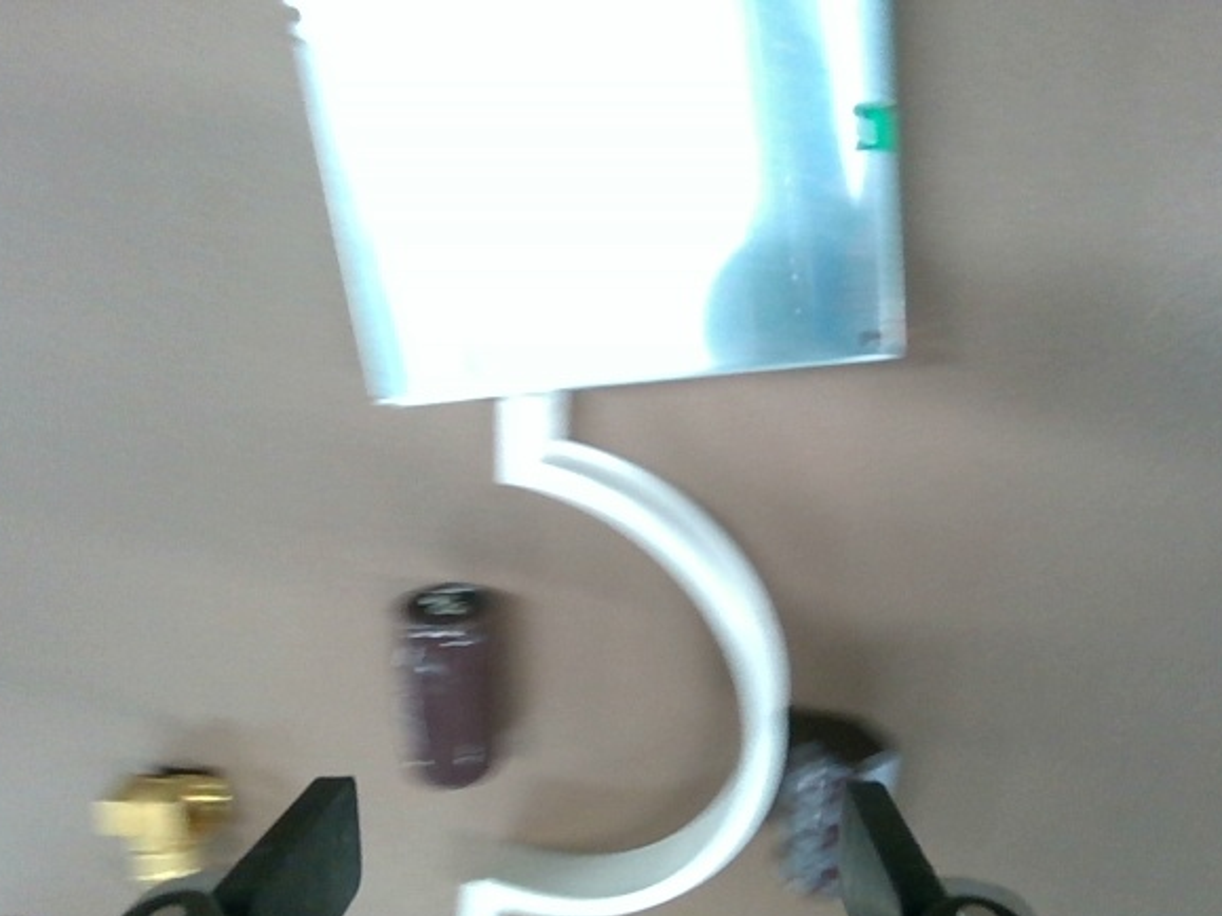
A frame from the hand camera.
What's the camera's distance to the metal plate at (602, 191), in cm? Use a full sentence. Looking through the camera, the metal plate at (602, 191) is about 18.2 cm away.
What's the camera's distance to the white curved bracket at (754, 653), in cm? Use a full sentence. Looking through the camera, the white curved bracket at (754, 653) is about 22.9 cm away.
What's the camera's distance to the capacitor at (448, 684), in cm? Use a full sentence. Looking through the camera, the capacitor at (448, 684) is about 25.5 cm away.
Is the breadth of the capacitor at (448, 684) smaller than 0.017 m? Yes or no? No
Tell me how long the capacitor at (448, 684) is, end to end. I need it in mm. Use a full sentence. A ruler laid along the capacitor at (448, 684) would read about 65 mm.
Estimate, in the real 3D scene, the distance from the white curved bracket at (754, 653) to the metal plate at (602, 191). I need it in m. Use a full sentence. As the crow flies, the white curved bracket at (754, 653) to the metal plate at (602, 191) is 0.127 m.
